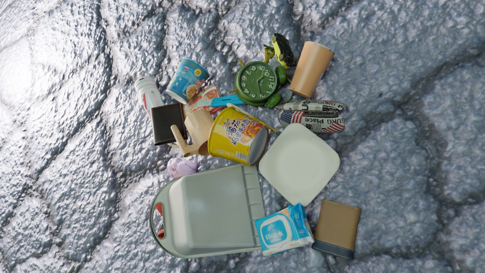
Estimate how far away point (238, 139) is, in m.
0.820
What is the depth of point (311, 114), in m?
0.800
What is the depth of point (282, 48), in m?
0.903
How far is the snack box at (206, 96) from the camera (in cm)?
101.8
